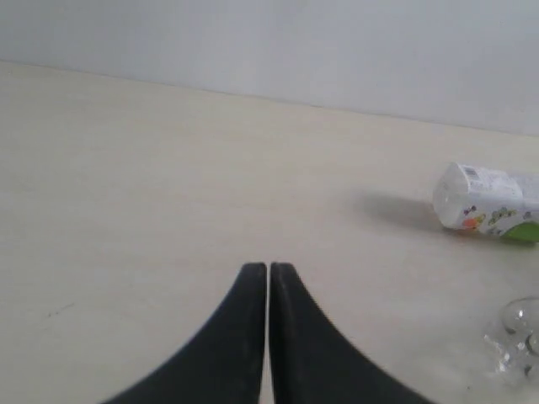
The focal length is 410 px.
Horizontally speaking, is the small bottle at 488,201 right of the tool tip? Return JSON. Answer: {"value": true}
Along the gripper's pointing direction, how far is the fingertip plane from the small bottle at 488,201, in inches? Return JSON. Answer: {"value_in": 11.7}
